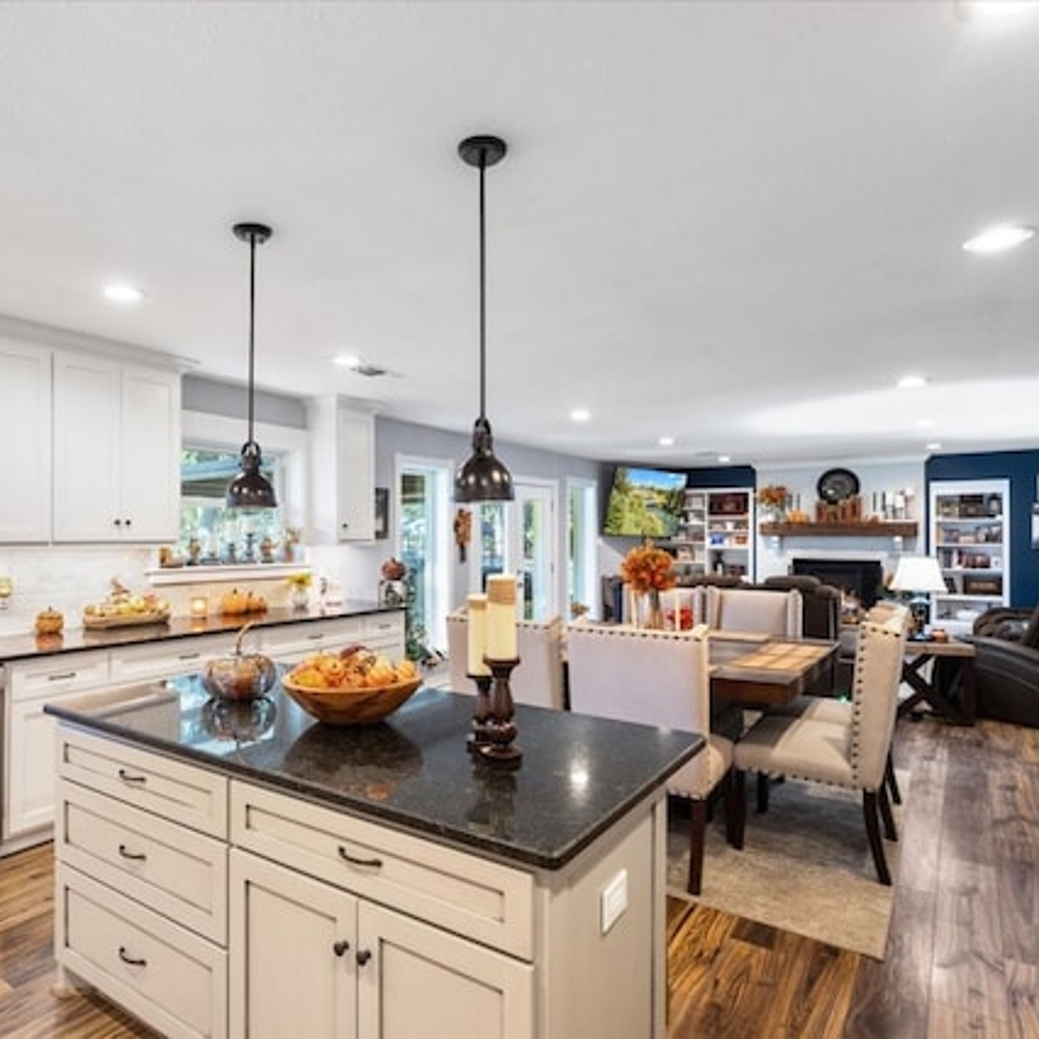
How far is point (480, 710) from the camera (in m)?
1.856
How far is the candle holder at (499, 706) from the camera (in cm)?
182.6
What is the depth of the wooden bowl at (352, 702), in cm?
199.0
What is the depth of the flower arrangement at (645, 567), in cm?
396.3
